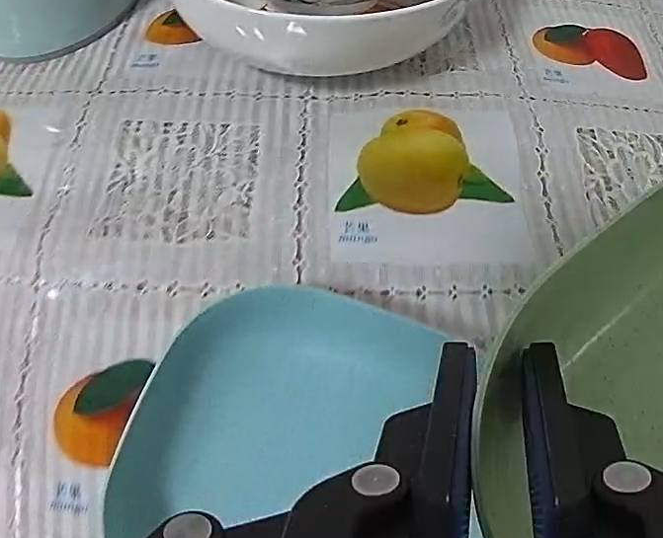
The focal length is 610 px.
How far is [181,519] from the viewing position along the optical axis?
0.078 m

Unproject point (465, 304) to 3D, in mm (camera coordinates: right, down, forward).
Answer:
(58, 16, 259)

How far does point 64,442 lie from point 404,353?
14.5cm

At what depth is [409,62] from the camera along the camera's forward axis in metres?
0.336

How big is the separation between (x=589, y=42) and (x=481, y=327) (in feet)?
0.752

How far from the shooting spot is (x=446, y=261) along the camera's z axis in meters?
0.269

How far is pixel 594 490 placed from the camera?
73mm

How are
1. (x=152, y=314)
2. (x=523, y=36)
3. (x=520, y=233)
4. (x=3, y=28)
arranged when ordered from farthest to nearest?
(x=523, y=36)
(x=3, y=28)
(x=520, y=233)
(x=152, y=314)

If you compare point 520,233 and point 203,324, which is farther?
point 520,233

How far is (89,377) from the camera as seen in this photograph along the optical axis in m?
0.240

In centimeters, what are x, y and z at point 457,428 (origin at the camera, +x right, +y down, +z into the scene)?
(1.9, 2.6, 9.4)

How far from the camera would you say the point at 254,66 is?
0.301 metres

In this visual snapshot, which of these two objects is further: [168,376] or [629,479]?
[168,376]

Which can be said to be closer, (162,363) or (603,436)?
(603,436)

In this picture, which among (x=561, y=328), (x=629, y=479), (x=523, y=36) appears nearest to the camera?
(x=629, y=479)

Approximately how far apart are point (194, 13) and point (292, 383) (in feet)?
0.585

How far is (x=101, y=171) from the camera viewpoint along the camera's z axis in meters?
0.289

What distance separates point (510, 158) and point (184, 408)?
20.0 centimetres

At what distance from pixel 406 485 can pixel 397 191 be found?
0.703ft

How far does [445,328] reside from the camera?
0.254 m

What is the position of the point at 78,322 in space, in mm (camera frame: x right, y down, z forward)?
(-112, 25, 251)

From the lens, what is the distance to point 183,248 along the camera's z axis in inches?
10.59

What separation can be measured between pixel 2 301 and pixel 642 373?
258 millimetres
